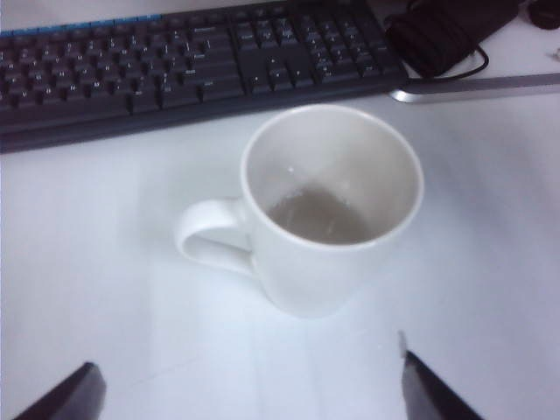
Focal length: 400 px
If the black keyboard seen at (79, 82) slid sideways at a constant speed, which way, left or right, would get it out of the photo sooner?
left
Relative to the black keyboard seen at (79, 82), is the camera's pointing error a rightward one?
yes
